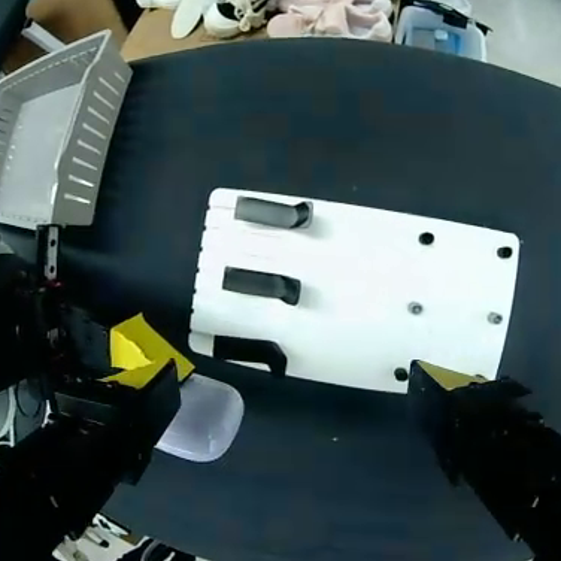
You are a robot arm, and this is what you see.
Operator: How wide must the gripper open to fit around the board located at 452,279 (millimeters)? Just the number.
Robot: 158
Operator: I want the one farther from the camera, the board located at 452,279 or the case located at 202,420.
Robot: board
